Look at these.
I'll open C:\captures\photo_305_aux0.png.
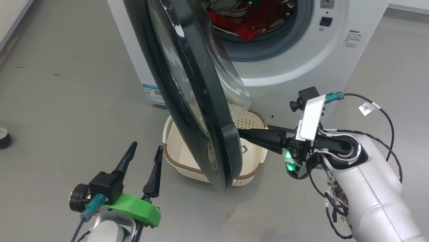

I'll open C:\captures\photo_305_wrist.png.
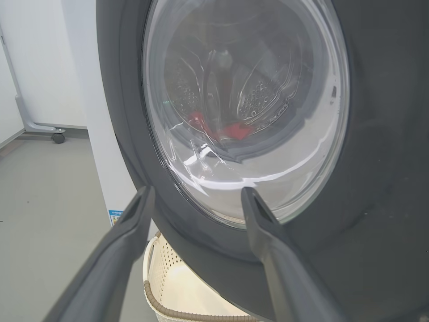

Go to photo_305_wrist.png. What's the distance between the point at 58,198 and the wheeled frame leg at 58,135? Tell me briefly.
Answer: I get 39.0 centimetres.
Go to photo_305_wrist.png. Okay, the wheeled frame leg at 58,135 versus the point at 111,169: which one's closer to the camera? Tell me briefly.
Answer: The point at 111,169 is closer to the camera.
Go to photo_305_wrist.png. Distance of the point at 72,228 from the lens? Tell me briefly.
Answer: 57.7 centimetres or so.
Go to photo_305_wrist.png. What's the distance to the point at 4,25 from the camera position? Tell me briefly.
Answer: Depth: 68.7 centimetres.
